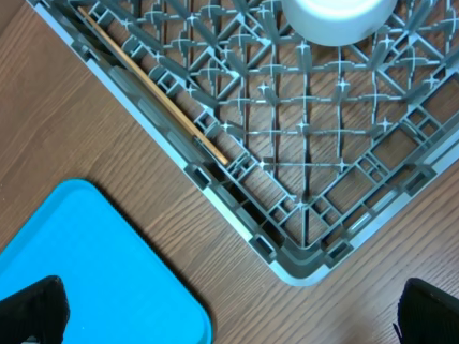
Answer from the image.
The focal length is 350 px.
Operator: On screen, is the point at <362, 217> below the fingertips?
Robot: No.
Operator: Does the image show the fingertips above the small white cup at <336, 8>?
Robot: No.
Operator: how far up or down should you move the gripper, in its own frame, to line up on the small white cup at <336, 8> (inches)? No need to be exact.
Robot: Up: 3 in.
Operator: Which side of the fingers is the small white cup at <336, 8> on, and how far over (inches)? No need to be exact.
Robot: Right: 4 in.
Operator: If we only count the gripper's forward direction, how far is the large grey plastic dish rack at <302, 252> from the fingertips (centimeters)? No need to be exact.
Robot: ~24 cm.
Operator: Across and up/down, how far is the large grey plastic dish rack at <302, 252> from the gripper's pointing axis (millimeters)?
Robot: Right: 78 mm, down: 175 mm.
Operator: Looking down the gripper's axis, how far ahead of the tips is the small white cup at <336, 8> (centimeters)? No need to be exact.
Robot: ~28 cm.
